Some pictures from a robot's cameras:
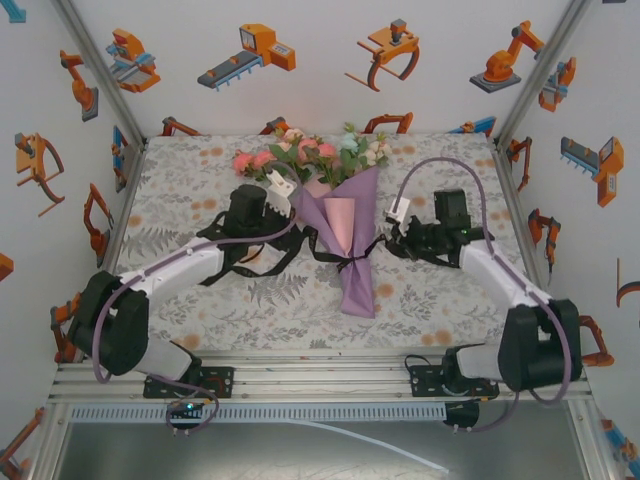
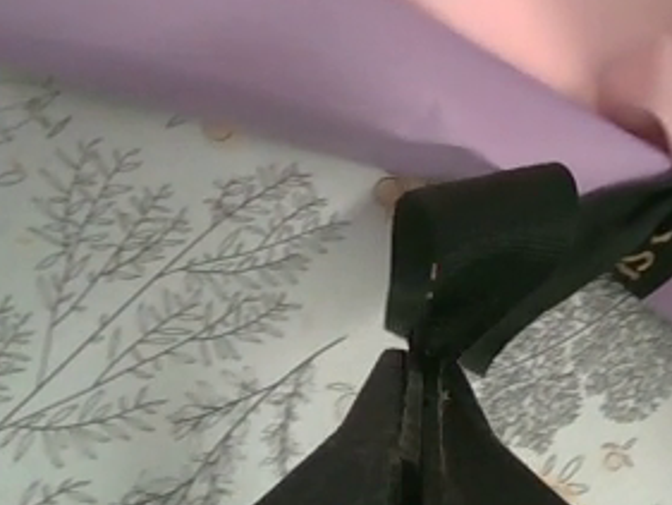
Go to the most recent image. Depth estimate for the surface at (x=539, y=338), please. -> 28.0 centimeters
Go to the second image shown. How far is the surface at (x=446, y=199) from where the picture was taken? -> 13.0 centimeters
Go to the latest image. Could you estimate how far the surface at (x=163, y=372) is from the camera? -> 25.8 centimeters
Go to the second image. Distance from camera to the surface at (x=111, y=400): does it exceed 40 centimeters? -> no
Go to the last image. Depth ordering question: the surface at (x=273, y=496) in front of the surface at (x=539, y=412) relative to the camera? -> yes
